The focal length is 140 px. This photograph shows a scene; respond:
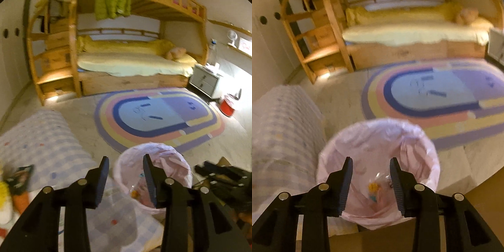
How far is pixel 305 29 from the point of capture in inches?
71.76

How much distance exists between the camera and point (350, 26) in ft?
4.60

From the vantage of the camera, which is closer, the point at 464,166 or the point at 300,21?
the point at 464,166

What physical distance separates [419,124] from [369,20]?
1718 mm

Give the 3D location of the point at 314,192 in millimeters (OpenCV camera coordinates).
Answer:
(-37, 40, 67)

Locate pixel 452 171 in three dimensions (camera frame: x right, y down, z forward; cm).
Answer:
(31.6, 18.7, 48.6)

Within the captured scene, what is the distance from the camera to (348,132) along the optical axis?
1.194ft

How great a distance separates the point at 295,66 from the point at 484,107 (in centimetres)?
248.5

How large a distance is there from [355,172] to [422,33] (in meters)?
1.19

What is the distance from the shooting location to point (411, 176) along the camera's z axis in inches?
3.60

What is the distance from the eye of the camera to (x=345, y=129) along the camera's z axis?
360mm

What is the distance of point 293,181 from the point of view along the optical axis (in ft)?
0.59

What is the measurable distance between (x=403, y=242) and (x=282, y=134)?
0.31 m

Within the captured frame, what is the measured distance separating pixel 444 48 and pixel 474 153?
40.60 inches

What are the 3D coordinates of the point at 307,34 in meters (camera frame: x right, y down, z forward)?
(-0.786, -1.063, 1.142)

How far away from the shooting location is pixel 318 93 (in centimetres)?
112.4

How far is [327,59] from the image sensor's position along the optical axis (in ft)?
4.03

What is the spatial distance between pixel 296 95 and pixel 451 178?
2.211ft

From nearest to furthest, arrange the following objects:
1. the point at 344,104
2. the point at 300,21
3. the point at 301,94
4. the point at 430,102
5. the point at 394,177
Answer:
the point at 394,177
the point at 301,94
the point at 430,102
the point at 344,104
the point at 300,21

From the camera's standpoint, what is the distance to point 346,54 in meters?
1.09

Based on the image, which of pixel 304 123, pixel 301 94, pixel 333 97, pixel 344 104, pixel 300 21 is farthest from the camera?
pixel 300 21

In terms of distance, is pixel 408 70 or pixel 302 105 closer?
pixel 302 105

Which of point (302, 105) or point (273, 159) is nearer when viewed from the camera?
point (273, 159)
